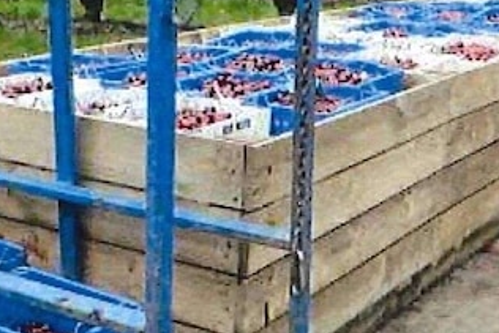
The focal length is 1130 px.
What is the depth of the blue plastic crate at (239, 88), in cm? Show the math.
Edges: (188, 83), (277, 87)
Physical span ≈ 29.2 cm
Span in the image = √((277 − 188)² + (87 − 83)²) = 89 px
Depth = focal length × physical span / span in the image = 1130 × 29.2 / 89 = 370.7 cm
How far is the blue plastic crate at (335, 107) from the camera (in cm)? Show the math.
Edges: (267, 106), (388, 95)
Physical span ≈ 36.7 cm
Span in the image = √((388 − 267)² + (106 − 95)²) = 121 px
Depth = focal length × physical span / span in the image = 1130 × 36.7 / 121 = 342.7 cm
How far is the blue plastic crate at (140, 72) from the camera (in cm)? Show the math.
Edges: (97, 75), (213, 75)
Physical span ≈ 38.4 cm
Span in the image = 213 − 97 = 116 px
Depth = focal length × physical span / span in the image = 1130 × 38.4 / 116 = 374.1 cm
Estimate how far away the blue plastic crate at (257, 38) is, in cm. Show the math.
Edges: (214, 38), (294, 38)
Physical span ≈ 33.5 cm
Span in the image = 294 − 214 = 80 px
Depth = focal length × physical span / span in the image = 1130 × 33.5 / 80 = 473.2 cm
